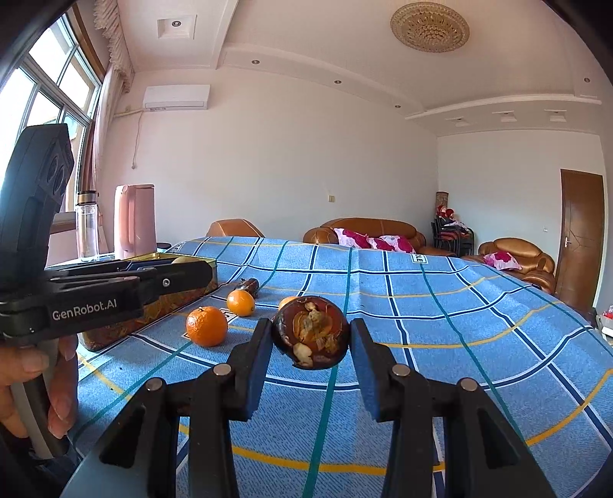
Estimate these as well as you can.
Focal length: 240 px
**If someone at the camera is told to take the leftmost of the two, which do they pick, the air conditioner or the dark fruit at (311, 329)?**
the air conditioner

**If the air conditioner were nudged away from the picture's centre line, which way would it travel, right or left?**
left

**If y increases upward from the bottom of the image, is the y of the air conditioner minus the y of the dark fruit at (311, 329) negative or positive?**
positive

